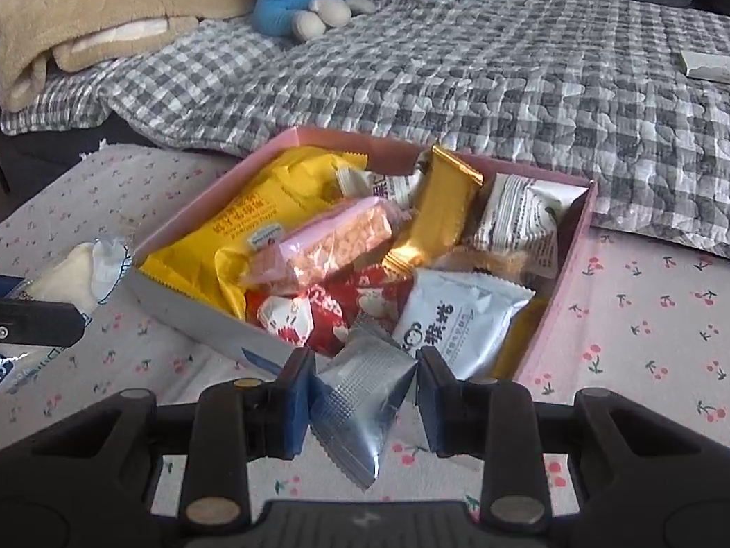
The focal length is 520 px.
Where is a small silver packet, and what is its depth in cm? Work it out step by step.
Position in the image: (462, 315)
Endpoints: (411, 291), (504, 340)
Apparent size = sqrt((504 - 411)**2 + (340 - 291)**2) = 105 px
True size ~ 5.1 cm
Depth = focal length * true size / apparent size = 520 * 5.1 / 105 = 25.3 cm
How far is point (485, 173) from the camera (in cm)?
35.2
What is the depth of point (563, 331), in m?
0.28
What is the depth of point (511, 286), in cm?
24.2
